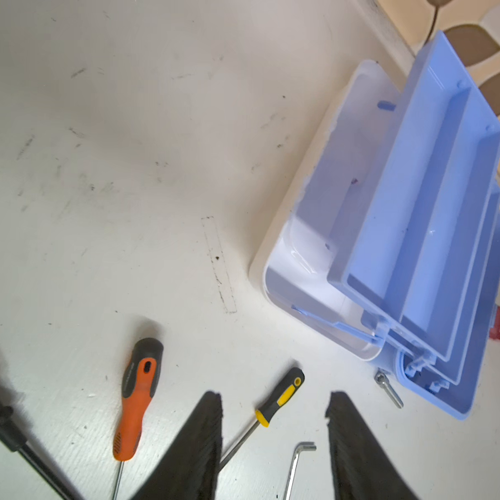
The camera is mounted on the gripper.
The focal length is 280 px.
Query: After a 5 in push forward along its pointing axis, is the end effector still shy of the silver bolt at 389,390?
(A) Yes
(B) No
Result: A
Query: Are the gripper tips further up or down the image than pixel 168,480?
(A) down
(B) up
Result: B
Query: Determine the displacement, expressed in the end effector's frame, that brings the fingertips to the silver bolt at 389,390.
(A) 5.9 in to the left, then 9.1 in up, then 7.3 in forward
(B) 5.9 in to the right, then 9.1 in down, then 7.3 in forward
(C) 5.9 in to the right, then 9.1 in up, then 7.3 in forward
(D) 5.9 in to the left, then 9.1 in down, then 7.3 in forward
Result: B
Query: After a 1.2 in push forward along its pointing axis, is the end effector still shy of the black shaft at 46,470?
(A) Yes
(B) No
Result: A
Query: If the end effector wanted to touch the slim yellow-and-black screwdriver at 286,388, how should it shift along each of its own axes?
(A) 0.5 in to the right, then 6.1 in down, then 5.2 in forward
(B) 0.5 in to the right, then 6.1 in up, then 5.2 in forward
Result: A
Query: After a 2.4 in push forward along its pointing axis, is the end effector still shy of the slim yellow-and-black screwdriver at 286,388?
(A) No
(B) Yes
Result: B
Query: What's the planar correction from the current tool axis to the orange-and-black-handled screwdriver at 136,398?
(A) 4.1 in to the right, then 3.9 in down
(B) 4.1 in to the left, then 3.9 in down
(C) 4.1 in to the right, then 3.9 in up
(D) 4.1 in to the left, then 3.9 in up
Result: B
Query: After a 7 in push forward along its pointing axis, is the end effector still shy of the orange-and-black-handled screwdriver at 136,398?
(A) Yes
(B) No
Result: B
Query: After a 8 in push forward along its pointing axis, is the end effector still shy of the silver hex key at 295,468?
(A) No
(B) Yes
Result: A
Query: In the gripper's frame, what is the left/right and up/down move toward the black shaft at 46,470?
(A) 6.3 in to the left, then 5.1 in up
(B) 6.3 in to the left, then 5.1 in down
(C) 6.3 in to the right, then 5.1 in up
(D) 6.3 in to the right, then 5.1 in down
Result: B
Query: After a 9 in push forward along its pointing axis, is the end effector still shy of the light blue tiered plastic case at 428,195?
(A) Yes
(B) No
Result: B
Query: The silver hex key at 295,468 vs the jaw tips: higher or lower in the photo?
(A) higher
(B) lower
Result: B
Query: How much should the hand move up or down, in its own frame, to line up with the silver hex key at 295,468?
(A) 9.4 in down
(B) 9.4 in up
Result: A
